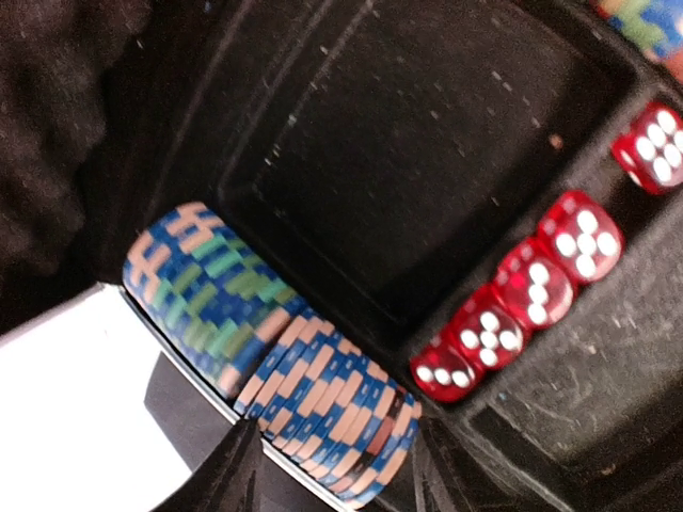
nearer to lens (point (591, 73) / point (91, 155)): point (591, 73)
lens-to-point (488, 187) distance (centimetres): 9
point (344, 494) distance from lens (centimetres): 8
